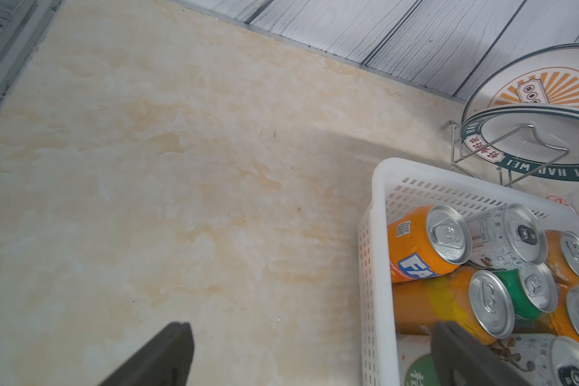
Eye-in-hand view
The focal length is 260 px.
how far forward along the approach axis is the silver can near (509, 239) relative to the finger tips
(in metres) Leave out the unit. -> 0.122
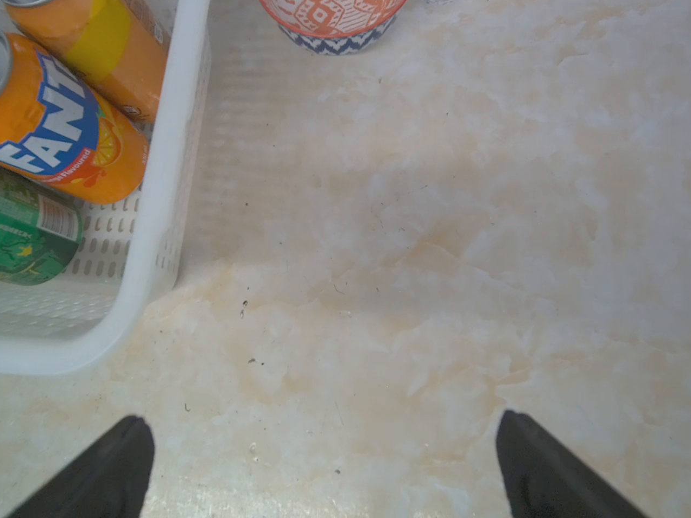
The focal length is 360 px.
how far forward along the approach axis is the white basket near (27, 338) relative to the finger tips
(in metres) Leave out the unit. -> 0.056
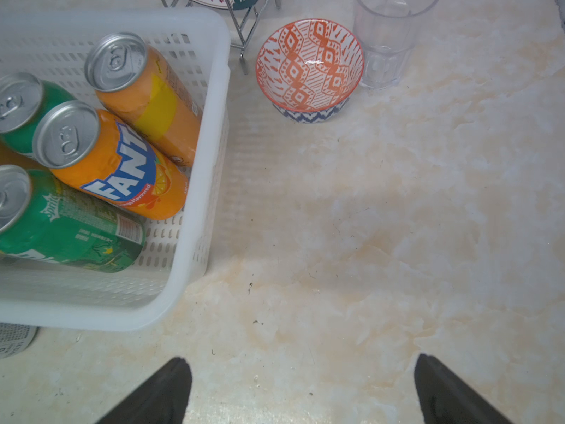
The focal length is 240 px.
how far forward along the approach axis is the patterned bowl near (309, 60) relative to the finger tips
(in metres) Leave out the unit. -> 0.284
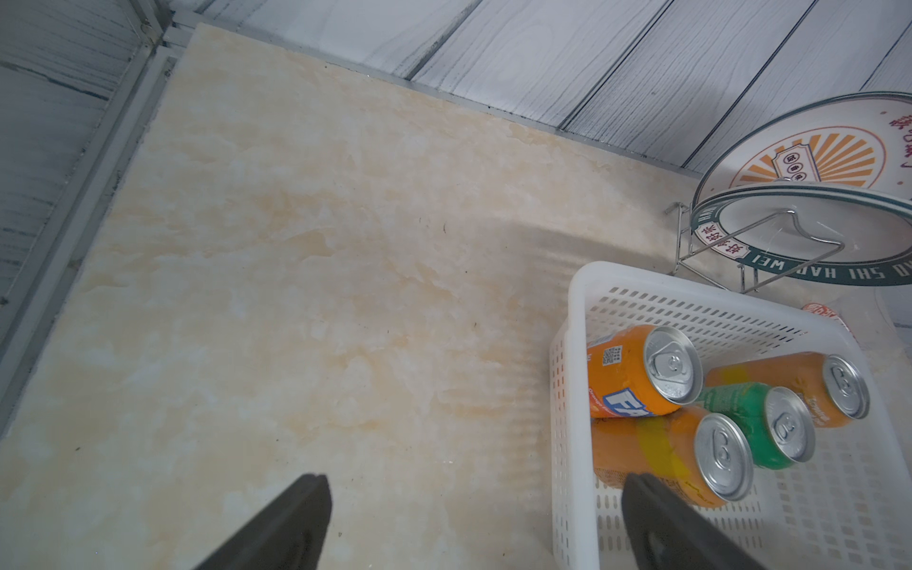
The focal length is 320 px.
how far forward along the approach axis is the orange can near (644, 361) relative to the finger tips
(in metres) Leave out the unit. -> 0.118
